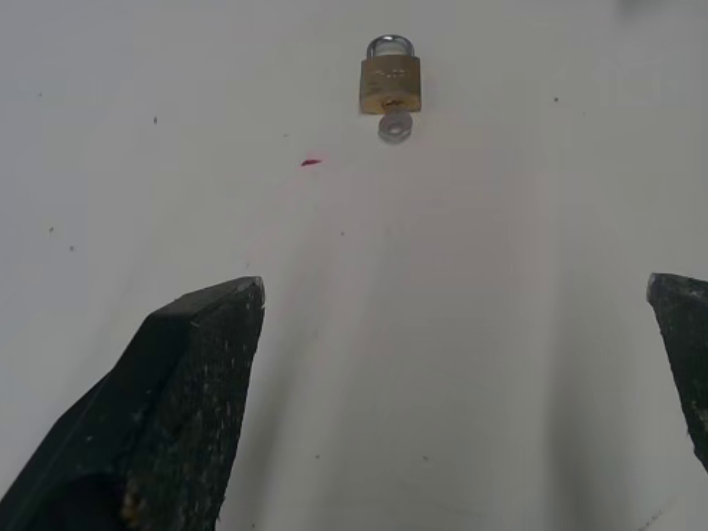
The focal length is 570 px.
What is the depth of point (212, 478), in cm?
7.6
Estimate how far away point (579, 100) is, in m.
0.211
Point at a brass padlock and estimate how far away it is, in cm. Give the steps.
Pixel: (389, 82)
Edge pixels: (361, 74), (419, 74)
Size in the image = 419 − 361 = 58 px
Actual size ≈ 2.2 cm
Distance from the camera = focal length × actual size / size in the image = 570 × 2.2 / 58 = 21.6 cm
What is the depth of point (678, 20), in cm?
23.2
